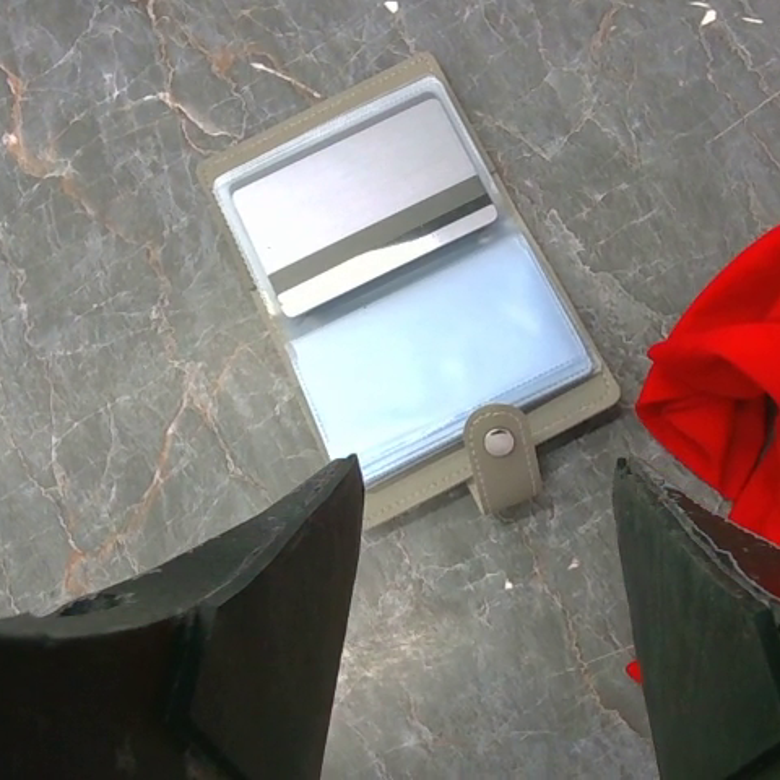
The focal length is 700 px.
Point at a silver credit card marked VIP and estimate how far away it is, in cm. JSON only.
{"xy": [346, 212], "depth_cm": 25.7}
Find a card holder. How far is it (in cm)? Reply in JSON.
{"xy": [423, 324], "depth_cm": 25.0}
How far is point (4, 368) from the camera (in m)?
0.268
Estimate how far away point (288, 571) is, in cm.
9.6
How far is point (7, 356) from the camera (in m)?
0.269
